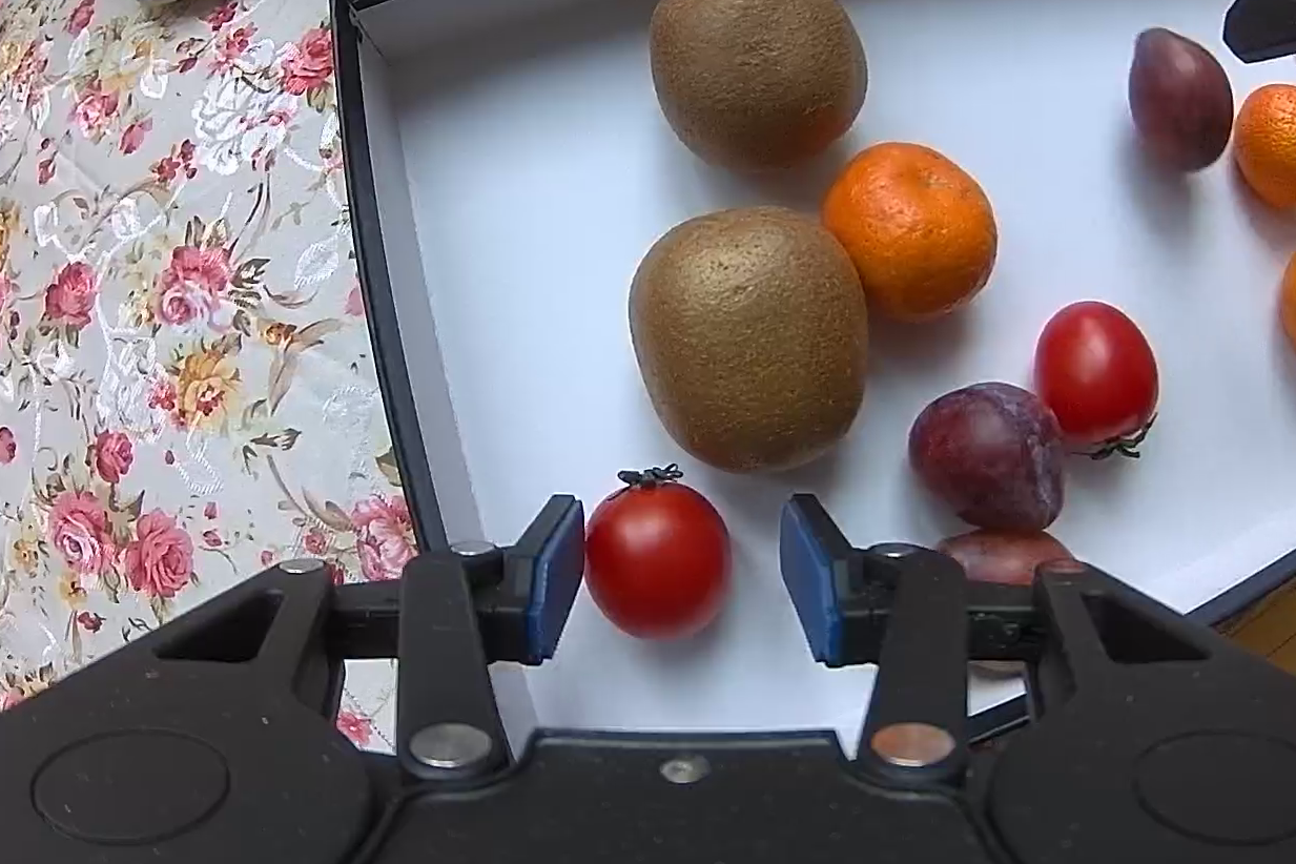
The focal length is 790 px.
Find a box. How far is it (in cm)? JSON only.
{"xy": [490, 235], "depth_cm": 20.0}
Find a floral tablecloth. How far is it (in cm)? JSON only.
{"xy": [101, 278], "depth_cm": 19.8}
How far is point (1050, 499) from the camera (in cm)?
15.8
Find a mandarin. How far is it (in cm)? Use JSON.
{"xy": [910, 230], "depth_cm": 16.9}
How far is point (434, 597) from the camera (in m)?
0.087
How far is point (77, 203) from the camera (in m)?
0.203
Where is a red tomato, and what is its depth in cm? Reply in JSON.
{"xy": [658, 561], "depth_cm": 15.8}
